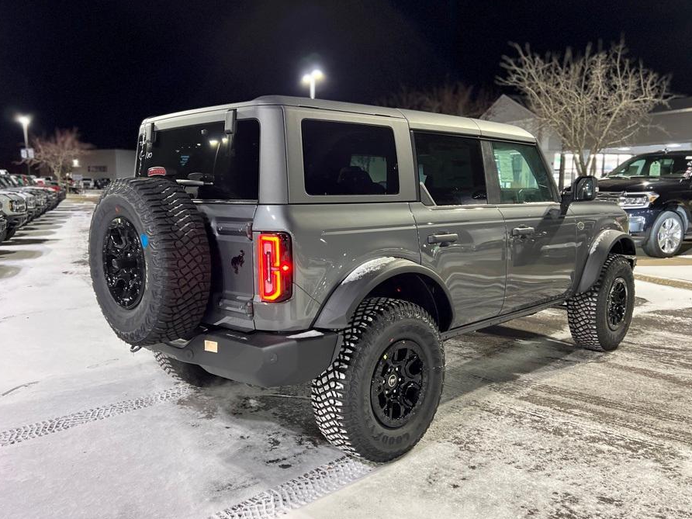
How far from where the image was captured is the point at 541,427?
13.0 feet

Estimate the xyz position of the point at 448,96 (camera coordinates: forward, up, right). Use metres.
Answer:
(32.72, 8.98, 5.66)

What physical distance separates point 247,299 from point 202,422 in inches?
51.9

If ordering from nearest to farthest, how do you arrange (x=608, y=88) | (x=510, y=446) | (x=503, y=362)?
(x=510, y=446), (x=503, y=362), (x=608, y=88)

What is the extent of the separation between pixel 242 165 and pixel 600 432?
2867 mm

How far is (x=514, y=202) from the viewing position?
4.72 metres

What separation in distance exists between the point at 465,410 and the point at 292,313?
1.80 metres

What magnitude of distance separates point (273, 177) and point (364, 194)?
2.16 feet

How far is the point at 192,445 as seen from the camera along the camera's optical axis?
3664mm

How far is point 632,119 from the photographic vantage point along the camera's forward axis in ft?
68.0

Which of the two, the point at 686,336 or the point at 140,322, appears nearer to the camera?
the point at 140,322

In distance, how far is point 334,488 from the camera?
3.17 metres

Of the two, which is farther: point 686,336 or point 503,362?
point 686,336

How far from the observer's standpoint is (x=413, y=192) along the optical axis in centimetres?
383

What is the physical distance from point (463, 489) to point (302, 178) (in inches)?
74.4

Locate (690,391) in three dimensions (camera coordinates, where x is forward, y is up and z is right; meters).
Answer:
(4.64, -1.03, 2.70)

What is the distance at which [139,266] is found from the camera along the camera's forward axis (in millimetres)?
3359

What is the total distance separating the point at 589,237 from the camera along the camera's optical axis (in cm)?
544

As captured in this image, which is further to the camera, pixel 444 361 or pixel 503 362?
pixel 503 362

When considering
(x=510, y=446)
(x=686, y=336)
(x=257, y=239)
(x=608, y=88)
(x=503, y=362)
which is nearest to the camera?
(x=257, y=239)

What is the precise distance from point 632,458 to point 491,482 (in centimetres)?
96

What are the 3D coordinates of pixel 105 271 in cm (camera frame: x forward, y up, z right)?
(366, -8, -150)

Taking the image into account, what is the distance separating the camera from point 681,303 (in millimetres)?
7926
